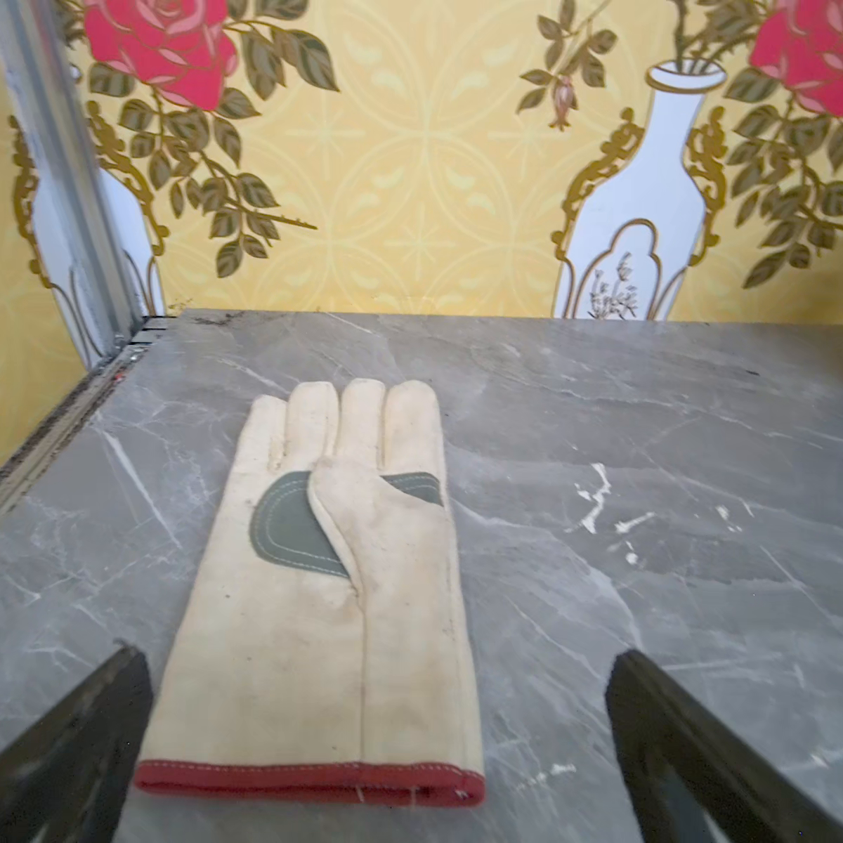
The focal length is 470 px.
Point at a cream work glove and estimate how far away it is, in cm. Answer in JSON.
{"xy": [333, 583], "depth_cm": 23.1}
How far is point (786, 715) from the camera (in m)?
0.20
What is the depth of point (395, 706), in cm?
18.6
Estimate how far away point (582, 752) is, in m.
0.18
